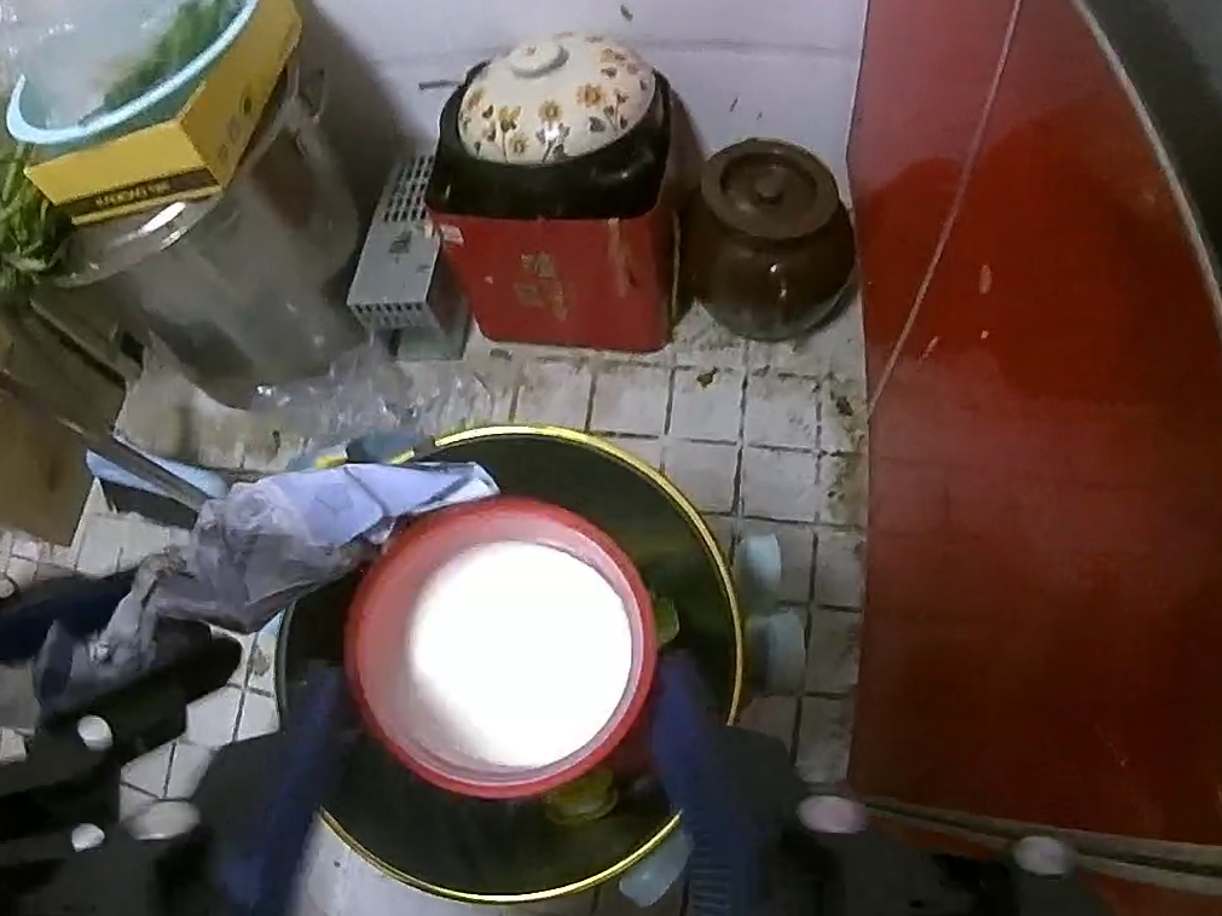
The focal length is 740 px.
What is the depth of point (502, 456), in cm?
41.6
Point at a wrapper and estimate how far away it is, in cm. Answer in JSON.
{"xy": [303, 525], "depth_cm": 17.9}
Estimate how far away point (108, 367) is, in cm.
112.4
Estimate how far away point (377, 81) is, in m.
0.897
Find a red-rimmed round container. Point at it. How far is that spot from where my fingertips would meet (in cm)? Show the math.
Where the fingertips would meet: at (508, 697), depth ~ 12.9 cm
Red-rimmed round container: at (517, 645), depth ~ 12.3 cm
Forward = object depth - fingertip depth = 12.3 - 12.9 = -0.6 cm
Right of the fingertips ~ 0.1 cm
Down from the fingertips ~ -1.1 cm
Total distance = sqrt(forward**2 + right**2 + down**2) = sqrt((-0.6)**2 + 0.1**2 + (-1.1)**2) = 1.3 cm
